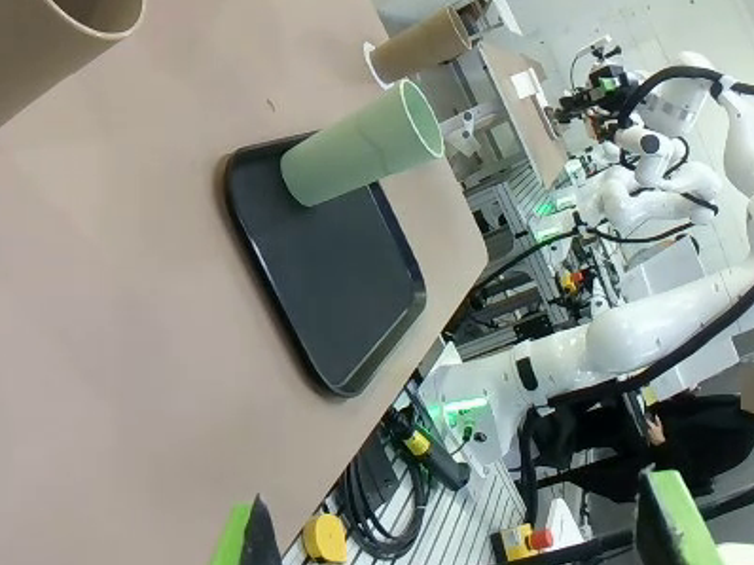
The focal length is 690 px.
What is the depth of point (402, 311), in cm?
85.1
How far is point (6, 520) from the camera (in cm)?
29.4
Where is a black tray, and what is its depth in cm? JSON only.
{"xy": [338, 268], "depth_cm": 74.2}
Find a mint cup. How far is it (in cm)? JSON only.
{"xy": [393, 135], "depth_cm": 64.6}
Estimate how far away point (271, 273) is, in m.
0.620
